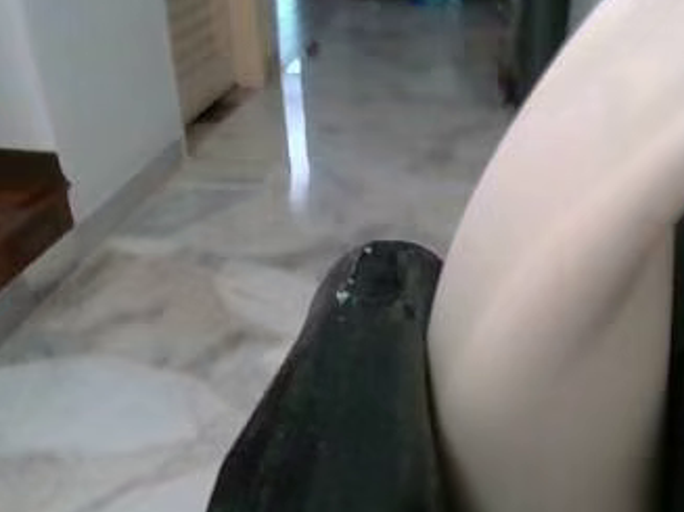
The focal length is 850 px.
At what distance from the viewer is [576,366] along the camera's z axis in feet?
0.199

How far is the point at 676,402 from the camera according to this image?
0.065m

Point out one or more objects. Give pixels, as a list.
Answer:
- dustpan handle [599, 268]

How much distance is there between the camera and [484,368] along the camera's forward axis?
0.207 feet

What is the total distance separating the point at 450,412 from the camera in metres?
0.066

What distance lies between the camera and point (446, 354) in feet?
0.218

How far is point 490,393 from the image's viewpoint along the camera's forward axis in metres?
0.063

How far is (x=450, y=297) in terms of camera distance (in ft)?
0.222

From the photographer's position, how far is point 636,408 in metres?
0.063
